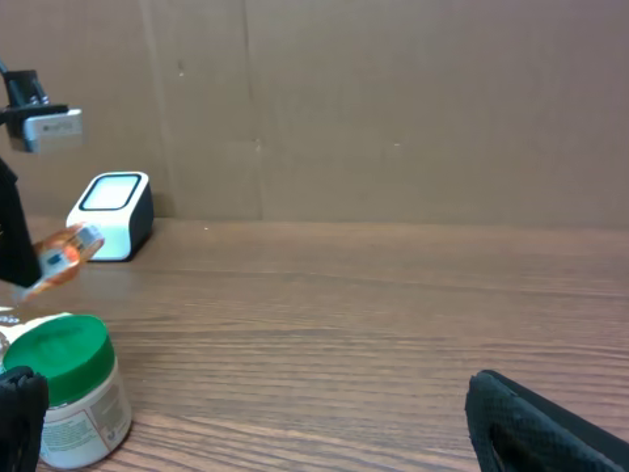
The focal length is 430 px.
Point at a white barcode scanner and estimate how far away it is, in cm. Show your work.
Pixel: (113, 207)
Edges: (68, 216), (152, 216)
Apparent size = 152 - 68 = 84 px
Real size ≈ 11.1 cm
Distance from the camera = focal length × real size / apparent size = 430 × 11.1 / 84 = 56.8 cm
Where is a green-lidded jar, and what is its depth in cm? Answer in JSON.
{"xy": [66, 349], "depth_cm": 27.4}
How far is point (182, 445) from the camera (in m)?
0.301
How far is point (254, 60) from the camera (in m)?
0.563
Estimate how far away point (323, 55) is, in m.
0.540
